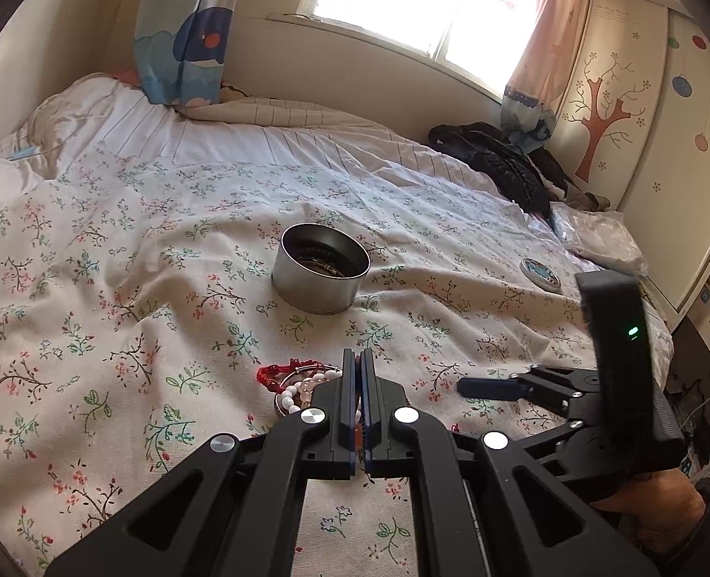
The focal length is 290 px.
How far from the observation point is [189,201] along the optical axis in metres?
0.367

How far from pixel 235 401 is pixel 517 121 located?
5.194 ft

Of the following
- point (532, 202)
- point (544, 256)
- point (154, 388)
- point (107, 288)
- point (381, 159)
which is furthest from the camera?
point (532, 202)

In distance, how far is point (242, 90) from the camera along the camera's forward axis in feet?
2.754

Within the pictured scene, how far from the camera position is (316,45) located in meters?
0.811

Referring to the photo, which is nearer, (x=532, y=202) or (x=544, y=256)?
(x=544, y=256)

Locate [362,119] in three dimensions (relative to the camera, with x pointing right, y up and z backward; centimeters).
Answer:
(2.8, 60.6, -91.4)

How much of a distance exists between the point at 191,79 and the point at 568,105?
1.978 meters

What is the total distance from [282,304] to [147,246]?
0.557ft

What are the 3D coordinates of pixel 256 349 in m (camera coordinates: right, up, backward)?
(-0.080, -0.050, -0.226)

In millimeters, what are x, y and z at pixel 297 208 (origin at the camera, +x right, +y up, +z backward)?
(-83, 115, -403)

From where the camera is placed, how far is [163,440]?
0.402 feet

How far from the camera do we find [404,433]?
73mm

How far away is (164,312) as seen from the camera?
20.9 centimetres

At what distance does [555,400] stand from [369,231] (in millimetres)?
317

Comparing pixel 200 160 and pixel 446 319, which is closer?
pixel 446 319

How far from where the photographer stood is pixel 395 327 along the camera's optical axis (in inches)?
12.00

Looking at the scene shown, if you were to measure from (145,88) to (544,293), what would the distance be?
1.095 metres

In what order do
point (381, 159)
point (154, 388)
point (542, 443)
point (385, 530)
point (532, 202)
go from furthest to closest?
point (532, 202) → point (381, 159) → point (154, 388) → point (385, 530) → point (542, 443)

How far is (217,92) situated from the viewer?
0.709 metres

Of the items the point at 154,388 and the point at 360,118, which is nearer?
the point at 154,388

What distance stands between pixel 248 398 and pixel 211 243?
0.609ft

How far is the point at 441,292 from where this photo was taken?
1.202 feet
